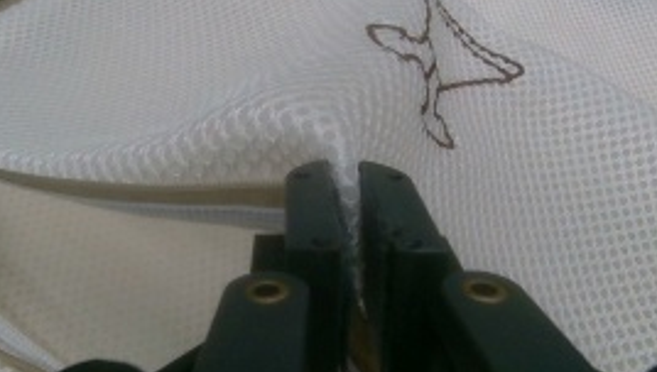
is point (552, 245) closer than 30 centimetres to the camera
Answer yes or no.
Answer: Yes
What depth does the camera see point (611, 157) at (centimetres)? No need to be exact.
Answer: Point (611, 157) sits about 20 centimetres away.
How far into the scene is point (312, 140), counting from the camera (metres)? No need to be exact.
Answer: Its depth is about 0.11 metres.
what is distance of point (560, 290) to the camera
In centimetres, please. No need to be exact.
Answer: It's about 19 centimetres away.
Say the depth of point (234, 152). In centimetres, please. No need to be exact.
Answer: It's about 12 centimetres away.
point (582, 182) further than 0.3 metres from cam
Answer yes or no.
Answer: No
